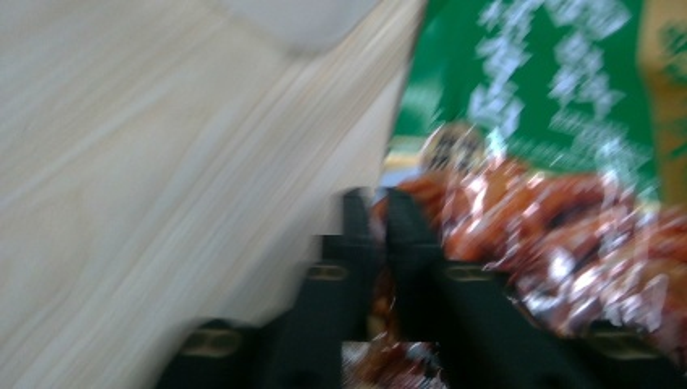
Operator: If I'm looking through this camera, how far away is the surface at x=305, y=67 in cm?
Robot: 15.4 centimetres
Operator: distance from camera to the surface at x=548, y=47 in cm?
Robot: 16.0 centimetres
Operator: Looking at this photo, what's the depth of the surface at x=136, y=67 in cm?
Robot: 14.6 centimetres
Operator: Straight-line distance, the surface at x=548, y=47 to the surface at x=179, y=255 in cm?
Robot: 17.9 centimetres
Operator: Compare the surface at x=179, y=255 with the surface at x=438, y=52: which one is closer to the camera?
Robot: The surface at x=179, y=255
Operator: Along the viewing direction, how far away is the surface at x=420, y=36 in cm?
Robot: 16.1 centimetres
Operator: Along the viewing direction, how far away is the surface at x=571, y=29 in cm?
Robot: 16.5 centimetres
